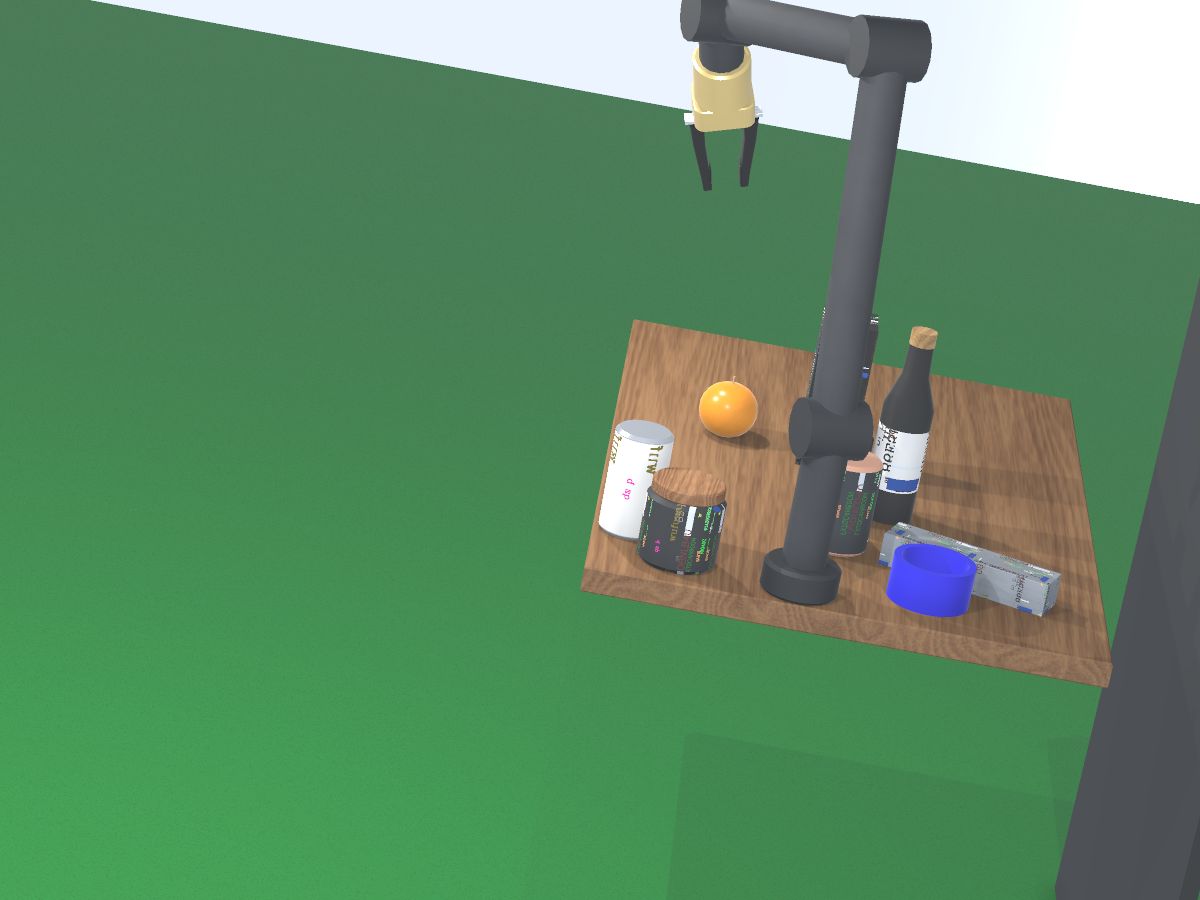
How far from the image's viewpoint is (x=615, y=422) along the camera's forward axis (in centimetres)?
447.0

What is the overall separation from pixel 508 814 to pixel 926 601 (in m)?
1.139

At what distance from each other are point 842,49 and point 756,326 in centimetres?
333.6

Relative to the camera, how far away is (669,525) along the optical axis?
4.021 m

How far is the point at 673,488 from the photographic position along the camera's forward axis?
401.6 cm

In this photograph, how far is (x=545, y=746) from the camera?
5253 mm

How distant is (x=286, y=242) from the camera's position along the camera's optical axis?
7.236m

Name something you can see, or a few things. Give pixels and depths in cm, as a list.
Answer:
- can (632, 474): 408.3 cm

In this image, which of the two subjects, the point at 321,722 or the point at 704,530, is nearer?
the point at 704,530

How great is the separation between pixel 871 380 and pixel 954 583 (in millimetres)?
780

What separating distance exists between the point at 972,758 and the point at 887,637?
58.60 inches

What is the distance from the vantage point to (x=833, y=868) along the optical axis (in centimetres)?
504.2

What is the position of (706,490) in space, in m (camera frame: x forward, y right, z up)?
(4.027, 0.116, -0.044)

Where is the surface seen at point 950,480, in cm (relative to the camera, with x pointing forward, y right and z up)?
(448.0, 42.5, -3.7)

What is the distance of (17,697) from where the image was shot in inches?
201.11

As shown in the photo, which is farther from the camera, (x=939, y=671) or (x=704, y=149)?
(x=939, y=671)

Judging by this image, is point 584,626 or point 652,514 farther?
point 584,626

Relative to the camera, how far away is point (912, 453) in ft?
14.013
